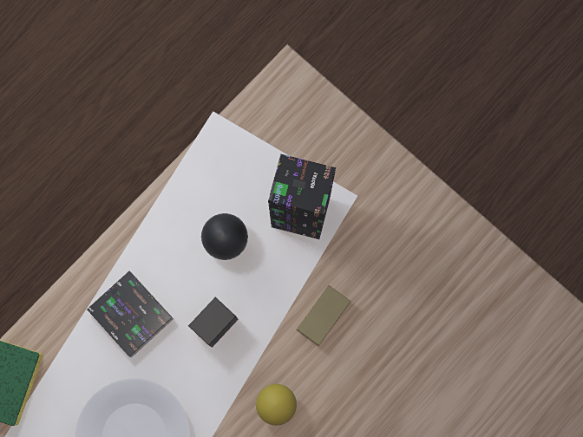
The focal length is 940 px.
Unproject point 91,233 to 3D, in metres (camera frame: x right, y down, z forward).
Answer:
(-0.476, 0.036, 2.233)

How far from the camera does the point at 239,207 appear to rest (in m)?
1.38

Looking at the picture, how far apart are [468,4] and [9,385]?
1.53 meters

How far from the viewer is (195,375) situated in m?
1.33

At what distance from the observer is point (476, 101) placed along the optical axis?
90.25 inches

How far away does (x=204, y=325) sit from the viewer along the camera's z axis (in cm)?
129.0

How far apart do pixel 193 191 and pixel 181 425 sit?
337 millimetres

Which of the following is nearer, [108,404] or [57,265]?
[108,404]

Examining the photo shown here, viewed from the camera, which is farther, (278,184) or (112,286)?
(112,286)

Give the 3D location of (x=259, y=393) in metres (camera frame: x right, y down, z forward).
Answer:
(-0.044, 0.241, 1.296)

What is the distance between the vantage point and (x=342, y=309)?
1328mm

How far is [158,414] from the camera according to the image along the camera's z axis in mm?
1321

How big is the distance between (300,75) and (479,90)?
0.99 metres

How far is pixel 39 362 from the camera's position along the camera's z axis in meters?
1.33

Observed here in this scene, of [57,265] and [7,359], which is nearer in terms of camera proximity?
[7,359]

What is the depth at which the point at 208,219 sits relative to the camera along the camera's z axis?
1.33 metres

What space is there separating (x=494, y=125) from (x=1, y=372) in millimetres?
1392

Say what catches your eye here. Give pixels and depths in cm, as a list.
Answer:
- box (130,314): 132.9 cm
- block (324,316): 132.7 cm
- sponge (5,382): 130.9 cm
- ball (224,236): 130.4 cm
